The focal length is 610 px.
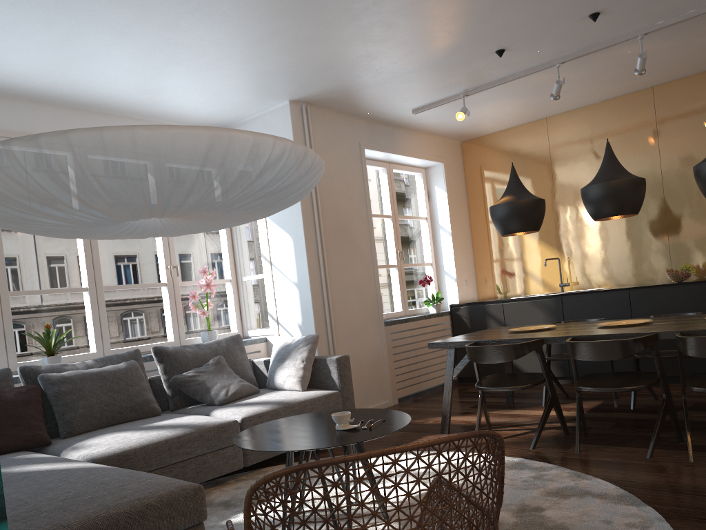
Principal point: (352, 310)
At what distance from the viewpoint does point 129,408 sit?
391cm

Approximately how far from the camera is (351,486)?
3456 millimetres

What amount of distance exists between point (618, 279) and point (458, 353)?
5.95ft

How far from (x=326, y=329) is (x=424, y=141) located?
2.66 meters

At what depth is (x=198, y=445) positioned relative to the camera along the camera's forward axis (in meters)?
3.53

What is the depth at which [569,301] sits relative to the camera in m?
5.91

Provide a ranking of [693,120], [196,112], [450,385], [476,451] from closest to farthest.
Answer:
[476,451] < [450,385] < [196,112] < [693,120]

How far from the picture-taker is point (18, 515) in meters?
2.14

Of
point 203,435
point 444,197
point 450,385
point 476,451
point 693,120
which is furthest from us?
point 444,197

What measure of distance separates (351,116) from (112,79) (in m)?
2.23

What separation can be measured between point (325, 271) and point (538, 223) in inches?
72.3

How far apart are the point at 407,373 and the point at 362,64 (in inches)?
117

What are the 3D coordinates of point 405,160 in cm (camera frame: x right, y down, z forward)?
(56, -162, 657)

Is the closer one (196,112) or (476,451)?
(476,451)

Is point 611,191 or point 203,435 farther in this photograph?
point 611,191

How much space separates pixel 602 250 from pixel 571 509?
4238 mm

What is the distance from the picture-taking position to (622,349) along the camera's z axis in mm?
3395

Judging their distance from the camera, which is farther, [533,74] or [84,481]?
[533,74]

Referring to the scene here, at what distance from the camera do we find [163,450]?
3.36 m

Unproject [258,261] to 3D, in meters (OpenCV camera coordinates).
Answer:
(-8.99, -4.74, 58.21)

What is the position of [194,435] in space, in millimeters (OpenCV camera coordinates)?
(-918, 720, 3536)

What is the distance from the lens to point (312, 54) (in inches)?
168

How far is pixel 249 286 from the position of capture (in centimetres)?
3201
